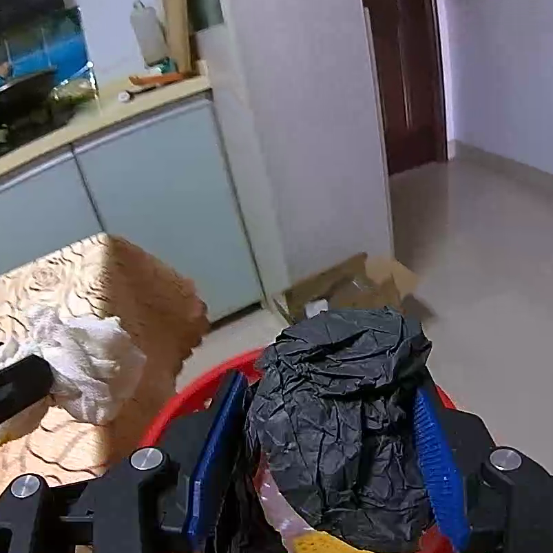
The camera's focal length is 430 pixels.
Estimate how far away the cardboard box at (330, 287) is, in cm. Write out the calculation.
Physical span: about 34.3 cm
Endpoints: (282, 293), (417, 277)
Span in the image = sqrt((417 - 282)^2 + (293 - 277)^2) = 136 px
Distance = focal length * physical span / span in the image = 430 * 34.3 / 136 = 108.4 cm
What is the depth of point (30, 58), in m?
1.08
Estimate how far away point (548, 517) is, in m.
0.06
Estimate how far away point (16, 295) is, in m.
0.42
